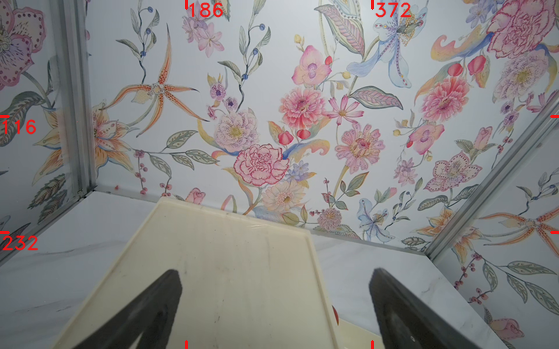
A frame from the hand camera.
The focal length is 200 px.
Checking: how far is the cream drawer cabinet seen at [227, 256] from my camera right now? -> Roughly 7.8 in.
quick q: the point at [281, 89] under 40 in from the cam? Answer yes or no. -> Yes
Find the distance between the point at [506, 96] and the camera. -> I'd estimate 22.0 in.
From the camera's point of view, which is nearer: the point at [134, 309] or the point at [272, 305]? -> The point at [134, 309] is closer to the camera.
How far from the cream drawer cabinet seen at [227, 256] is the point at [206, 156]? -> It's about 15.6 in.
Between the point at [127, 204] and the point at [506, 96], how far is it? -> 42.3 in
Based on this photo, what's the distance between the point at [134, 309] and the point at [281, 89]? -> Roughly 19.5 in.
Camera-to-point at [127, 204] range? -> The camera is 19.6 in from the point at [127, 204].
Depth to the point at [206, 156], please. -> 21.5 in from the camera.
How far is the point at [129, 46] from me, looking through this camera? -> It's roughly 16.7 in from the lens.
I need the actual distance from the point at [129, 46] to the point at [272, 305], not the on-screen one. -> I'd say 21.3 in.
